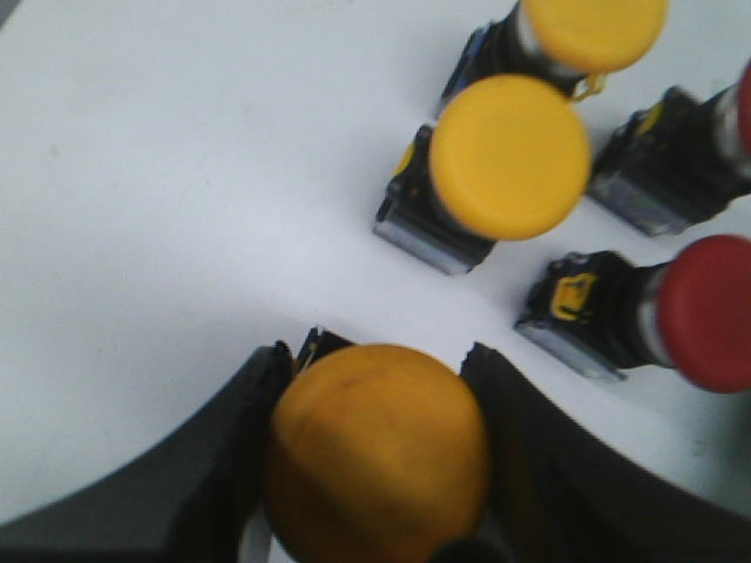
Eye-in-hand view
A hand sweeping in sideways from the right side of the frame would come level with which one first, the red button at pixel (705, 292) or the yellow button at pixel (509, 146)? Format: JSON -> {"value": "the red button"}
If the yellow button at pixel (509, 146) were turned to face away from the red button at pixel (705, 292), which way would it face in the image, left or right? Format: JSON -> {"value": "left"}
